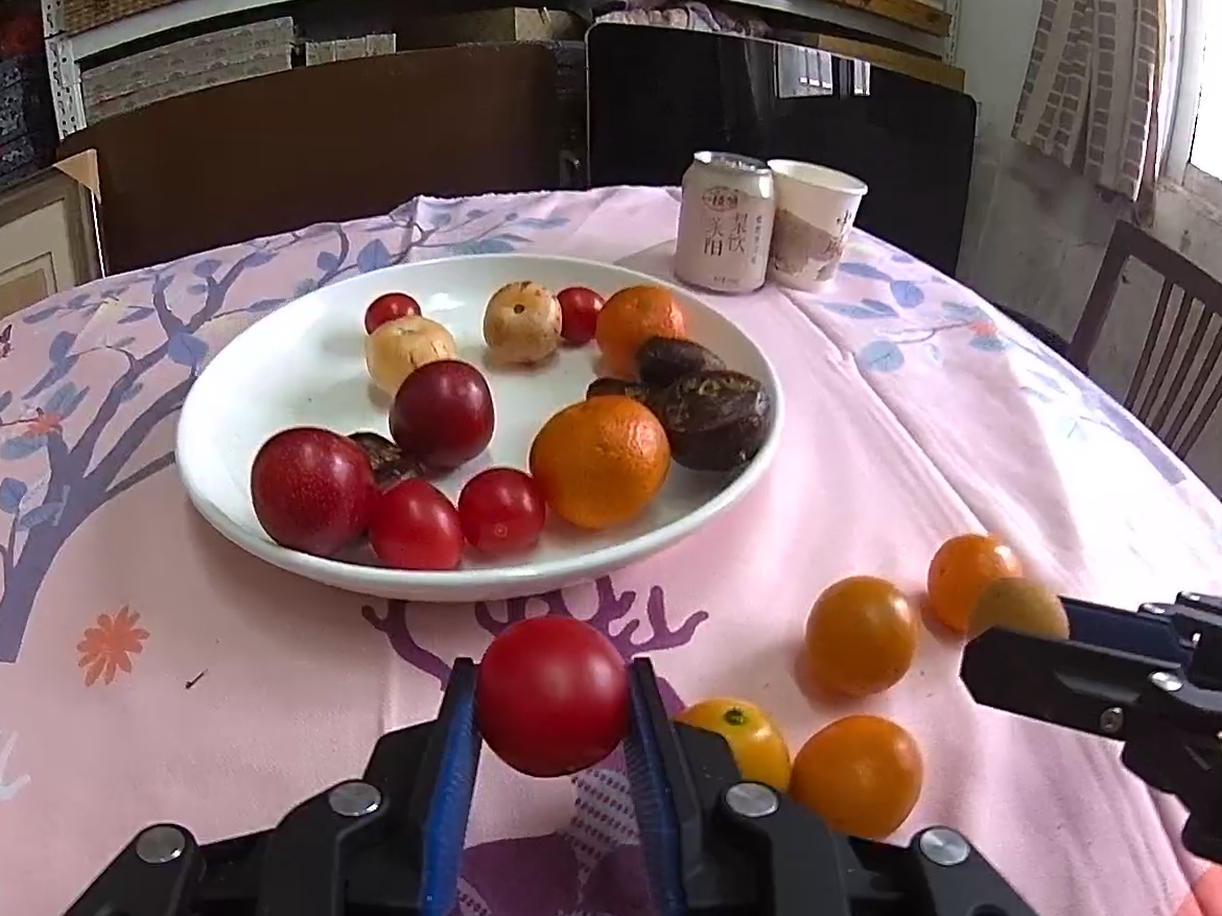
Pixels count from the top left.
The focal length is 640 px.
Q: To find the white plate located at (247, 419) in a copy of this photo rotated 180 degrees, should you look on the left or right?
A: Right
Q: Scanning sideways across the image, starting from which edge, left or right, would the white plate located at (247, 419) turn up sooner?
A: Left
